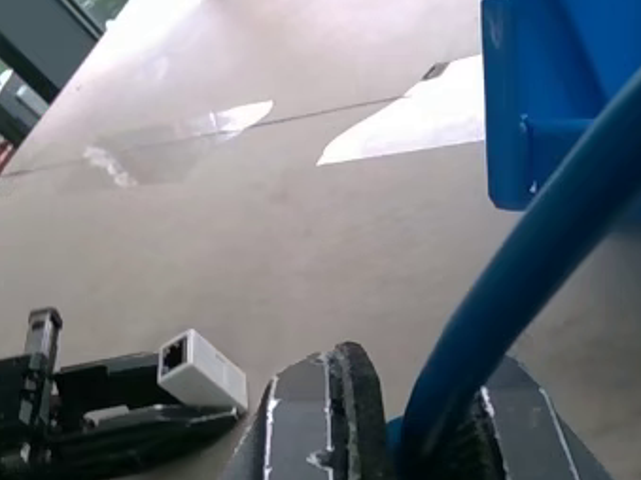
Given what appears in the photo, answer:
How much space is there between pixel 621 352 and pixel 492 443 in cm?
16.0

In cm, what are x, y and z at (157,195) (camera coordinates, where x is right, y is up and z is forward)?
(-10.2, 2.8, 47.2)

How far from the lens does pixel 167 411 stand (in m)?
0.293

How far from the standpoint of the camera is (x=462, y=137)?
0.326 metres

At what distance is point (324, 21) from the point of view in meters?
0.493

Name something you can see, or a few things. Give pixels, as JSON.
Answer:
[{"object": "blue cable", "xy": [624, 142]}]

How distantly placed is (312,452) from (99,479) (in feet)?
0.835

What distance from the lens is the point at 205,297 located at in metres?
0.363

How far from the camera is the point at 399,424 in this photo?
78 millimetres

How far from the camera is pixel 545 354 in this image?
0.227 meters

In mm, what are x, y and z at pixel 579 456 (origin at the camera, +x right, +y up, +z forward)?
(24, -20, 69)

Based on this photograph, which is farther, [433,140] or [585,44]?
[433,140]

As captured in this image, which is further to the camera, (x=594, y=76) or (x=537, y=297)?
(x=594, y=76)

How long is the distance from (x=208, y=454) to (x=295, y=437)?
23.2 centimetres

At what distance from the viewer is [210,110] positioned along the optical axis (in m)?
0.509

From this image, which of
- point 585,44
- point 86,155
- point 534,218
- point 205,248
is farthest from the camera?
point 86,155

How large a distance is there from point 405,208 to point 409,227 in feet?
0.043

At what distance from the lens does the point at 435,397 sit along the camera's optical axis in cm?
7.3
